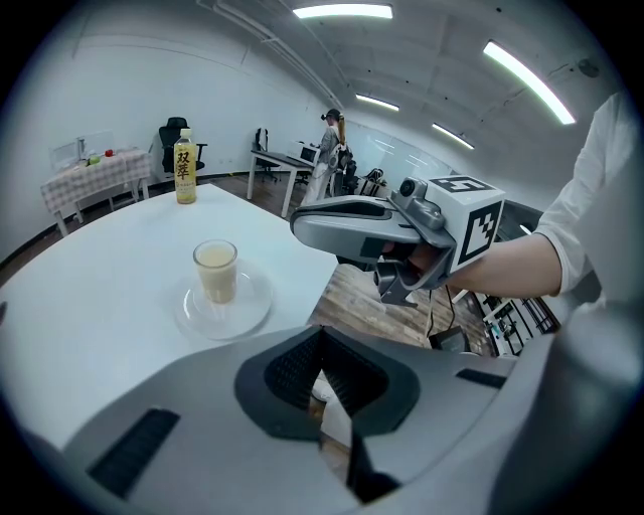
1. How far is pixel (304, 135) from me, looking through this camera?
~364 cm
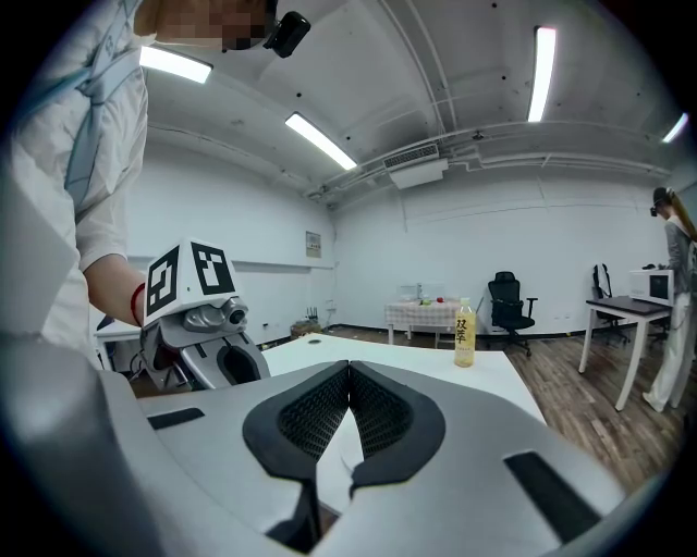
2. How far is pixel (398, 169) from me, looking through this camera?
~236 cm
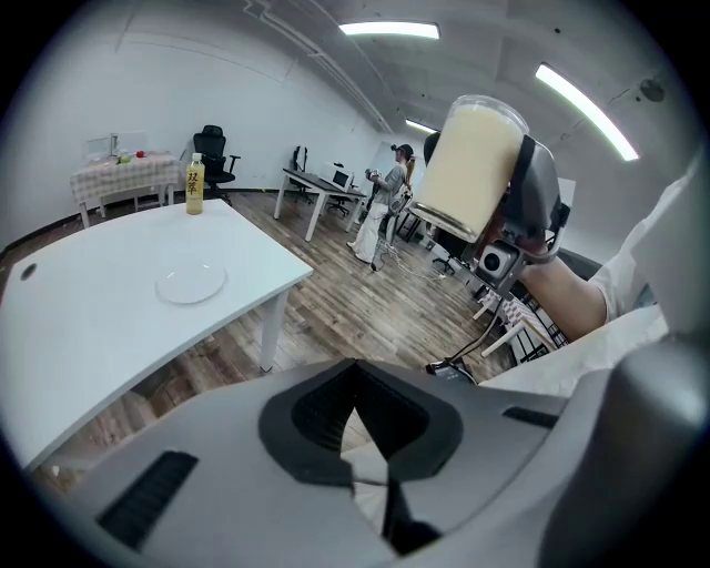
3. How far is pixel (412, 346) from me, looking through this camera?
~143 cm
